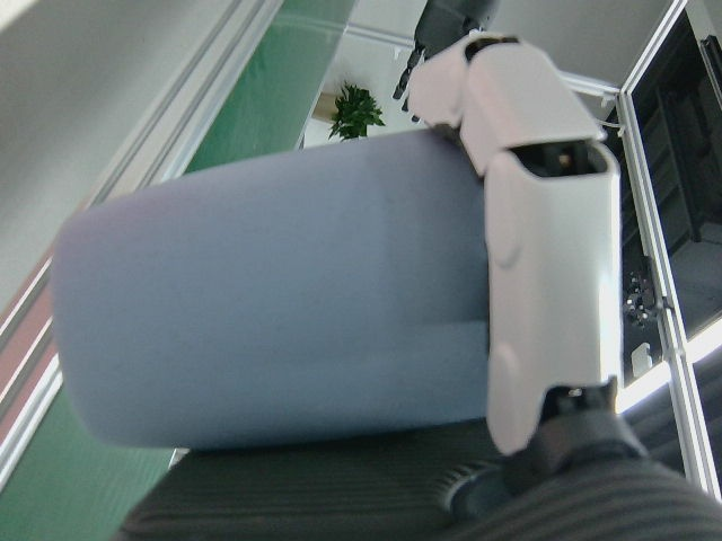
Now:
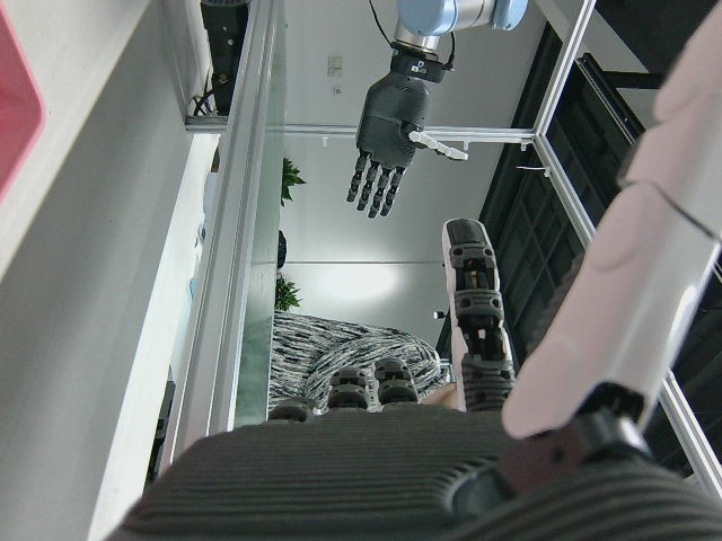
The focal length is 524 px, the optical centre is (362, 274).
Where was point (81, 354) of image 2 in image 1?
[88, 156]
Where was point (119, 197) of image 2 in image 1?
[159, 26]
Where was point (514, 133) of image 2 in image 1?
[597, 84]
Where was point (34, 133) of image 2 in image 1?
out of view
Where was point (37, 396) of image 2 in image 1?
[30, 167]
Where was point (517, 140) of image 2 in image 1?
[599, 93]
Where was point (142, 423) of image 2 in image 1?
hidden
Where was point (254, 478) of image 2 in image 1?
on the gripper
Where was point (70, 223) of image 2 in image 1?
[97, 22]
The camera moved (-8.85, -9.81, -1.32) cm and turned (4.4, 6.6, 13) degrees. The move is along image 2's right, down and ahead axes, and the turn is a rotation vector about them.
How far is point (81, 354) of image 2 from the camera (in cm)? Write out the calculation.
In image 1: (88, 156)
Lens distortion: small
With the camera's turn undone = (88, 156) rotated by (-4.4, -6.6, -13) degrees = (-7, 266)
Shift in x = -7 − 81 = -88 px
Pixels from centre = -7 − 362 = -369 px
Depth = (focal length × move right − pixels from centre × move ahead) / shift = (524 × (-8.85) − (-369) × (-1.32)) / (-88) = (-4637.4 − 487.08) / (-88) = -5124.48 / (-88) = 58.2 cm
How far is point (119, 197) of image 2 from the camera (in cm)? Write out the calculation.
In image 1: (159, 26)
Lens distortion: small
With the camera's turn undone = (159, 26) rotated by (-4.4, -6.6, -13) degrees = (45, 120)
Shift in y = 120 − 197 = -77 px
Pixels from centre = 120 − 274 = -154 px
Depth = (focal length × move down − pixels from centre × move ahead) / shift = (524 × (-9.81) − (-154) × (-1.32)) / (-77) = (-5140.44 − 203.28) / (-77) = -5343.72 / (-77) = 69.4 cm
